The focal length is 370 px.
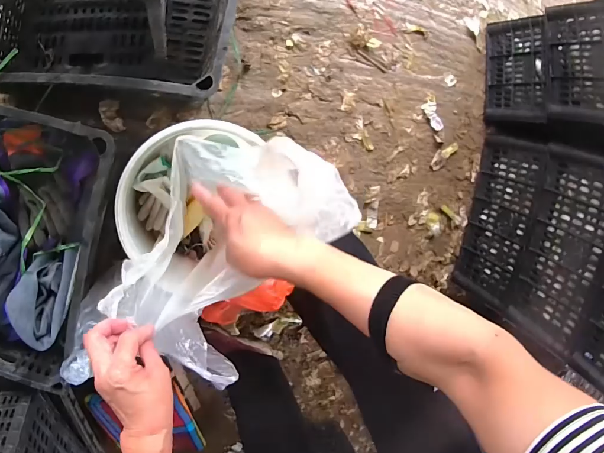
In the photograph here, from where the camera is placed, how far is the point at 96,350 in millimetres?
299

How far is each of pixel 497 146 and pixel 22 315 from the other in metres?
1.084

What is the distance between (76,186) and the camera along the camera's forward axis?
19.34 inches

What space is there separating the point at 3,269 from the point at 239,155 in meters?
0.422

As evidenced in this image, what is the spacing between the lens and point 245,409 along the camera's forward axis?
26.58 inches

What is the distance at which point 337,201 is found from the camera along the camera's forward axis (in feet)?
1.351

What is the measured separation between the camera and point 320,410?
114.1 centimetres

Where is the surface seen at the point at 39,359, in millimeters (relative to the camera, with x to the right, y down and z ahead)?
(-463, 240, 497)

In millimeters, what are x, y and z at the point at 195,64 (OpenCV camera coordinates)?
(-196, -321, 644)

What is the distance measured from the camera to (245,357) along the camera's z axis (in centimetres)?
81.2

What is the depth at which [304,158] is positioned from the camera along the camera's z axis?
14.74 inches

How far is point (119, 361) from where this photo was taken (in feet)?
0.976

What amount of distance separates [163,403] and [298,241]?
21.3 cm

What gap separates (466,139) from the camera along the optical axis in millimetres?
872

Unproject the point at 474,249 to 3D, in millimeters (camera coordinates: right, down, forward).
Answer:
(480, 56, 928)

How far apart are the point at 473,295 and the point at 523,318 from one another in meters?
0.200
